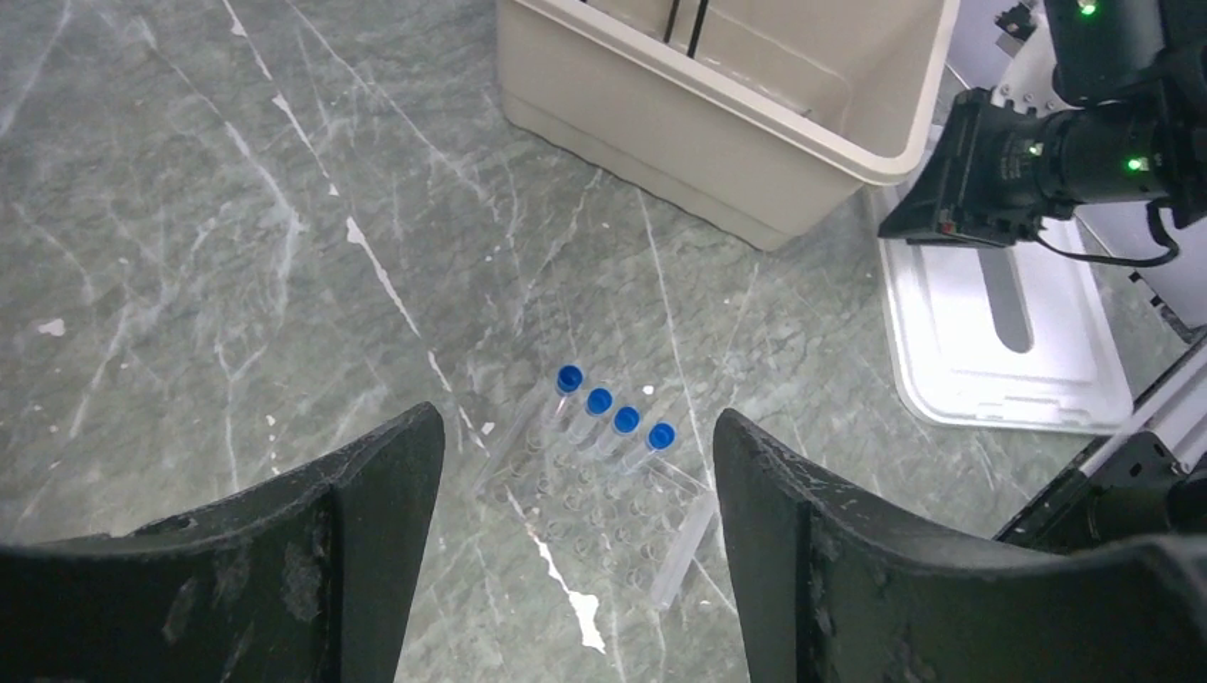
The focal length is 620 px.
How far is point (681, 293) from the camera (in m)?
0.460
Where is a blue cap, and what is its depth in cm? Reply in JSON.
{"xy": [601, 397], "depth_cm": 32.5}
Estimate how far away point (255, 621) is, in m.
0.069
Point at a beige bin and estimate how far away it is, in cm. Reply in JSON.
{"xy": [752, 128], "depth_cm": 36.2}
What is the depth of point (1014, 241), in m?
0.427
